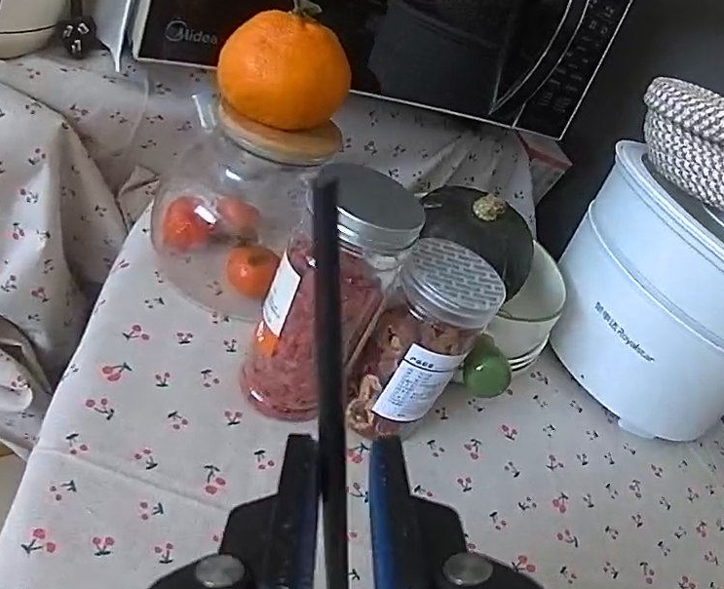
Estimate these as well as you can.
- The spot at (146, 207) farther than the spot at (648, 550) by?
- 10.6 cm
- Tell me the distance between the spot at (28, 340) and the spot at (146, 207).
- 16.9 cm
- Straight-line distance, the spot at (296, 527) to the spot at (648, 550)?
- 39.2 cm
- What's the camera's distance to the spot at (28, 340)?
- 48.7 cm
- From this vantage point, how far off is the spot at (255, 451)?
- 32.7 cm
- Is the gap between the camera and the spot at (424, 383) smaller than 50 cm?
- Yep
- Depth check: which is nearer the camera, the spot at (296, 527) or the spot at (186, 285)?
- The spot at (296, 527)
- What distance is there between the spot at (424, 383) and the spot at (255, 451)?
- 10.3 cm
